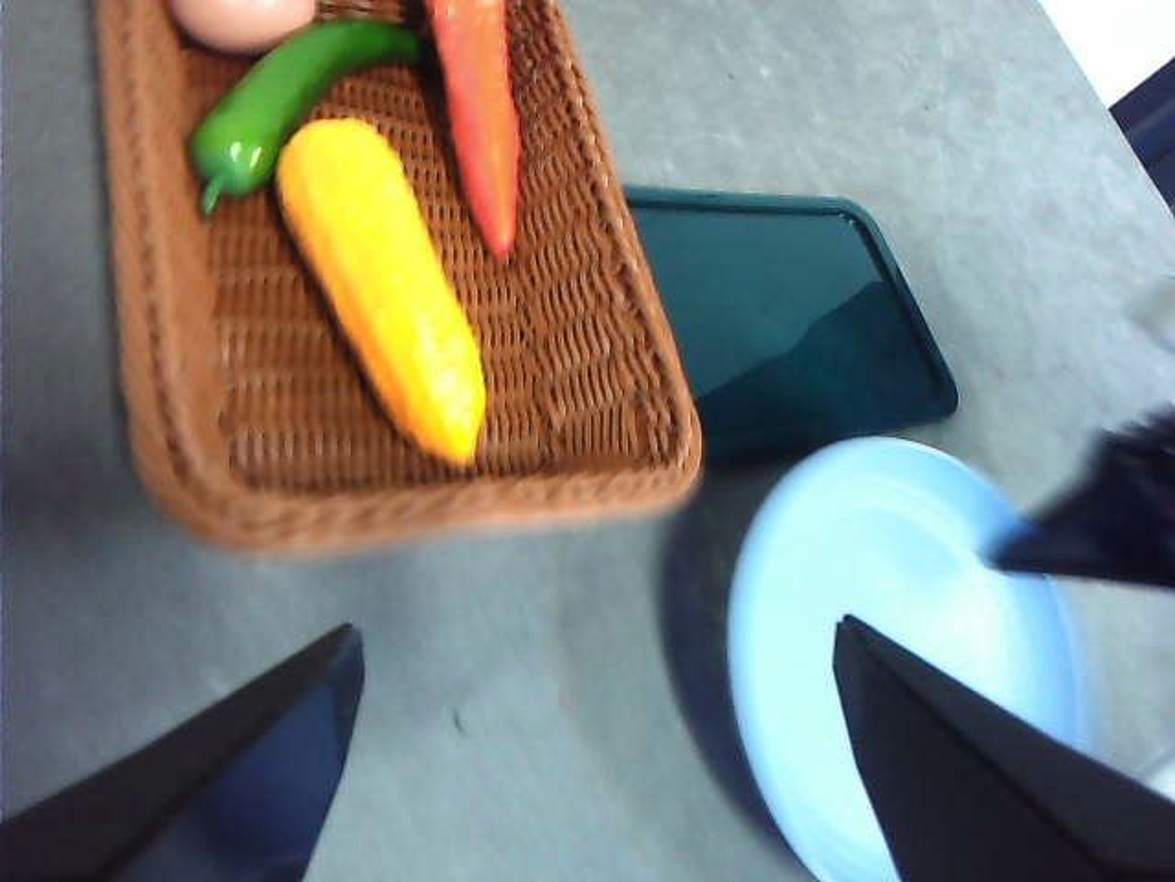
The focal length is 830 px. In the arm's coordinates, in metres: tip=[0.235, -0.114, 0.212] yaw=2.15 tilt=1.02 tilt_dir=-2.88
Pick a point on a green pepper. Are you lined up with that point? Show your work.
Green pepper: pixel (234, 147)
Spot straight below the gripper: (336, 836)
Error right in the image ≈ -0.087 m
Error up in the image ≈ 0.218 m
Image right, in the arm's axes = (cos(yaw), sin(yaw)) = (cos(2.15), sin(2.15)) = (-0.547, 0.837)
Image up, in the arm's axes = (-sin(yaw), cos(yaw)) = (-0.837, -0.547)
Move = error right × image right + error up × image up = -0.087 × (-0.547, 0.837) + 0.218 × (-0.837, -0.547) = (-0.135, -0.192) m
Target = tip + move = (0.235, -0.114) + (-0.135, -0.192) = (0.100, -0.306) m
Distance to move = √((-0.135)² + (-0.192)²) = 0.235 m
Lined up (within 0.02 m)? 0.235 ≥ 0.02, so no
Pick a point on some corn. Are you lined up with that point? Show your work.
Corn: pixel (349, 203)
Spot straight below the gripper: (336, 836)
Error right in the image ≈ -0.044 m
Error up in the image ≈ 0.197 m
Image right, in the arm's axes = (cos(yaw), sin(yaw)) = (cos(2.15), sin(2.15)) = (-0.547, 0.837)
Image up, in the arm's axes = (-sin(yaw), cos(yaw)) = (-0.837, -0.547)
Move = error right × image right + error up × image up = -0.044 × (-0.547, 0.837) + 0.197 × (-0.837, -0.547) = (-0.141, -0.145) m
Target = tip + move = (0.235, -0.114) + (-0.141, -0.145) = (0.094, -0.259) m
Distance to move = √((-0.141)² + (-0.145)²) = 0.202 m
Lined up (within 0.02 m)? 0.202 ≥ 0.02, so no
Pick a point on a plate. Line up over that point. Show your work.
Plate: pixel (874, 528)
Spot straight below the gripper: (336, 836)
Error right in the image ≈ 0.244 m
Error up in the image ≈ 0.157 m
Image right, in the arm's axes = (cos(yaw), sin(yaw)) = (cos(2.15), sin(2.15)) = (-0.547, 0.837)
Image up, in the arm's axes = (-sin(yaw), cos(yaw)) = (-0.837, -0.547)
Move = error right × image right + error up × image up = 0.244 × (-0.547, 0.837) + 0.157 × (-0.837, -0.547) = (-0.265, 0.118) m
Target = tip + move = (0.235, -0.114) + (-0.265, 0.118) = (-0.030, 0.004) m
Distance to move = √((-0.265)² + 0.118²) = 0.290 m
Lined up before moving (within 0.02 m)? 0.290 ≥ 0.02, so no
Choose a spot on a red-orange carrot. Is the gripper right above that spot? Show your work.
Red-orange carrot: pixel (463, 28)
Spot straight below the gripper: (336, 836)
Error right in the image ≈ -0.016 m, after correcting for the viewing angle (in raw pixels, the point is right of the landing spot)
Error up in the image ≈ 0.312 m
Image right, in the arm's axes = (cos(yaw), sin(yaw)) = (cos(2.15), sin(2.15)) = (-0.547, 0.837)
Image up, in the arm's axes = (-sin(yaw), cos(yaw)) = (-0.837, -0.547)
Move = error right × image right + error up × image up = -0.016 × (-0.547, 0.837) + 0.312 × (-0.837, -0.547) = (-0.252, -0.184) m
Target = tip + move = (0.235, -0.114) + (-0.252, -0.184) = (-0.017, -0.298) m
Distance to move = √((-0.252)² + (-0.184)²) = 0.312 m
Lined up (within 0.02 m)? 0.312 ≥ 0.02, so no
